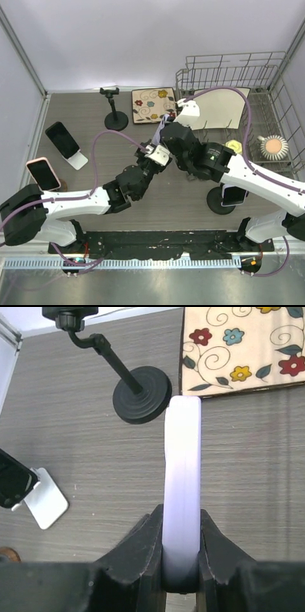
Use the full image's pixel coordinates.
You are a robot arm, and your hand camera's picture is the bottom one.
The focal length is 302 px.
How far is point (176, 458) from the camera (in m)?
0.110
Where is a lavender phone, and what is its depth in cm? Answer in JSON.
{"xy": [182, 450], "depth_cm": 11.1}
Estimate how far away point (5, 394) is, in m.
0.676
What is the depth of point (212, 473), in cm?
46.0
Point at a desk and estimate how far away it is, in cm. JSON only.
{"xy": [263, 489], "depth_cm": 42.9}
